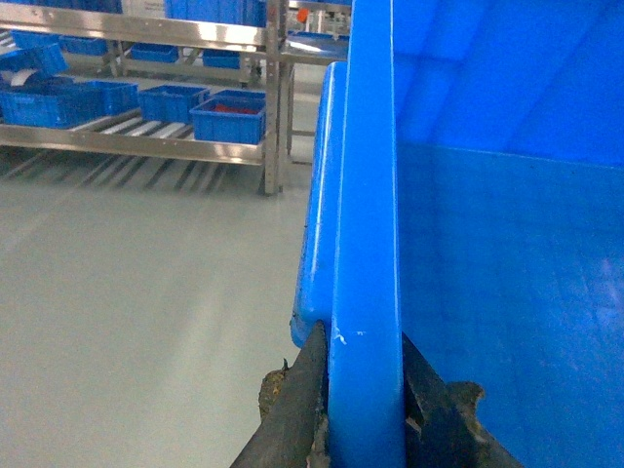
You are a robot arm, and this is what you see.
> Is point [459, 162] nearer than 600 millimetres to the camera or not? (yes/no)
yes
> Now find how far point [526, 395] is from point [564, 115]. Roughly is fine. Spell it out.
two hundred millimetres
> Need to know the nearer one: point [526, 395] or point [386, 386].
point [386, 386]
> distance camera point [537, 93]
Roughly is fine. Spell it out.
two hundred seventy-two millimetres
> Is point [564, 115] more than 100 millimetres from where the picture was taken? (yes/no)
yes
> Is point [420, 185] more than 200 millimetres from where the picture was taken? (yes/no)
yes
